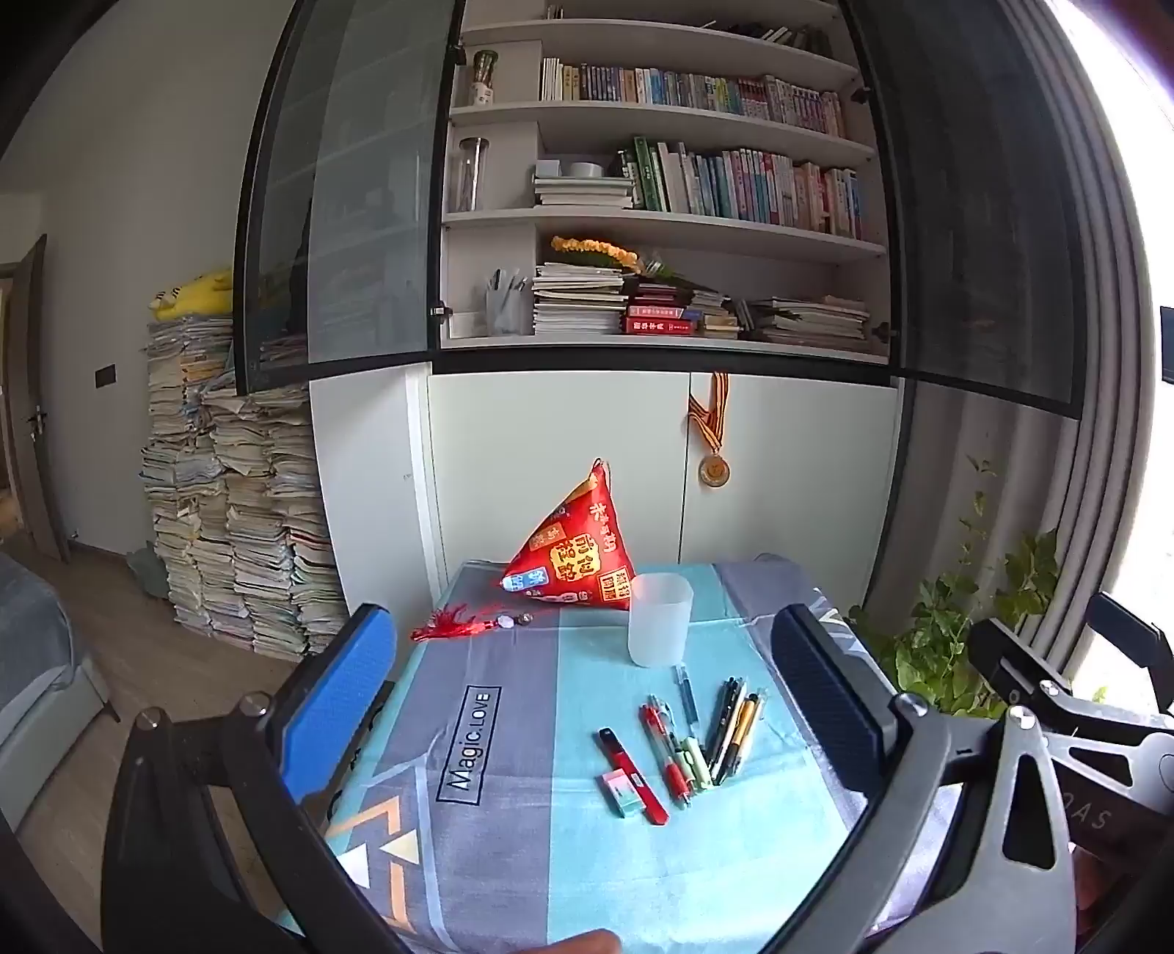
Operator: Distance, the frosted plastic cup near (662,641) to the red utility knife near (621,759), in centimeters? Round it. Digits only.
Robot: 16
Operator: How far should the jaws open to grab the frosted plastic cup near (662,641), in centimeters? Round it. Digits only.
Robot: 7
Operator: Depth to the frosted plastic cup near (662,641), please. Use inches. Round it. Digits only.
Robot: 19
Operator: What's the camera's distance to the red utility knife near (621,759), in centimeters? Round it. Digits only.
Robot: 35
